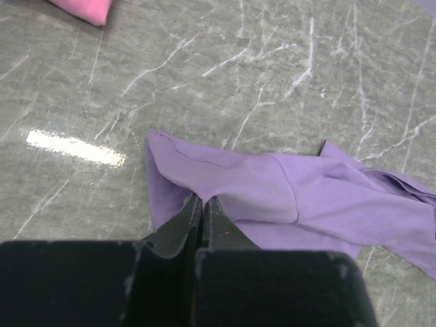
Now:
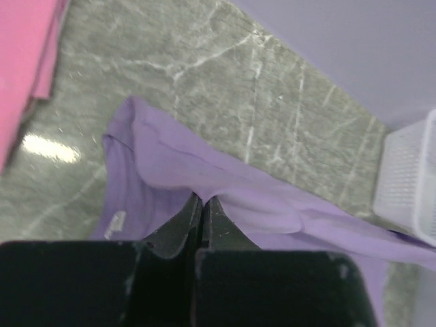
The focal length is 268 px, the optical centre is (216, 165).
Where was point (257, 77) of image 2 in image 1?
out of view
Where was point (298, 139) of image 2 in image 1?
[358, 34]
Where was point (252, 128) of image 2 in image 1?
[312, 19]
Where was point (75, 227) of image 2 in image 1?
[166, 92]
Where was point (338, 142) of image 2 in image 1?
[400, 40]
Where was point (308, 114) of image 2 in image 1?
[365, 10]
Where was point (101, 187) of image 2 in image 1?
[184, 58]
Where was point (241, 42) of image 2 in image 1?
out of view
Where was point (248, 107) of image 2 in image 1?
out of view
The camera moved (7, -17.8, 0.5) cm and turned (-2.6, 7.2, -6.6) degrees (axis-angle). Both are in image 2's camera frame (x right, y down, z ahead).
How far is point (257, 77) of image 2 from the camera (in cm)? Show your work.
Same point in image 1: out of view, so can't triangulate
Estimated depth ≈ 43.1 cm
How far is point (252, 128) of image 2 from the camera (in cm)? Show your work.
Same point in image 1: (312, 19)
Lens distortion: small
With the camera's turn undone = (312, 19) rotated by (2.6, -7.2, 6.6) degrees = (294, 19)
Parallax in y = 19 − 128 = -109 px
Pixels from centre = 19 − 165 = -146 px
Depth = (focal length × move down − pixels from centre × move ahead) / parallax = (268 × (-17.8) − (-146) × 0.5) / (-109) = (-4770.4 − (-73)) / (-109) = -4697.4 / (-109) = 43.1 cm
